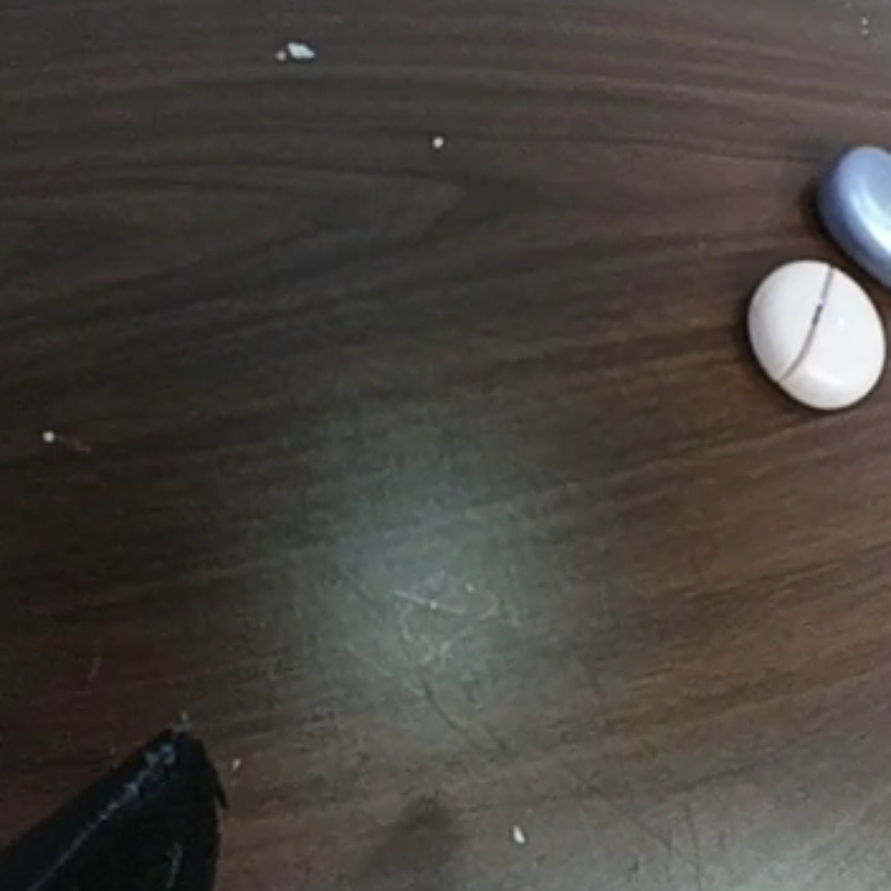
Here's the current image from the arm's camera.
required lateral move for the blue-grey charging case at (882,213): Right
fingertip approach distance the blue-grey charging case at (882,213): 22cm
